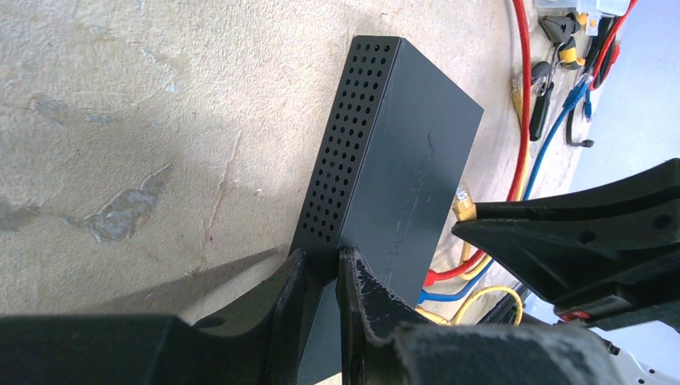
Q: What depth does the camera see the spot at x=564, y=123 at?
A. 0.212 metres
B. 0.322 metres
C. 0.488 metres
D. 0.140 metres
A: C
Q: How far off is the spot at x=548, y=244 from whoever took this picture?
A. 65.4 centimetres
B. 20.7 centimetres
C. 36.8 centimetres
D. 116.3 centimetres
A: B
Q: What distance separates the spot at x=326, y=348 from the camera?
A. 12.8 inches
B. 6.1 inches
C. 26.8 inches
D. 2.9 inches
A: B
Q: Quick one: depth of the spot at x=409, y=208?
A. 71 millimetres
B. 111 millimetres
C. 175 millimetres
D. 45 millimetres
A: C
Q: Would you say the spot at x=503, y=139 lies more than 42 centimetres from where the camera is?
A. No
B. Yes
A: A
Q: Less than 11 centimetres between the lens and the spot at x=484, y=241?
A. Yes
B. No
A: B
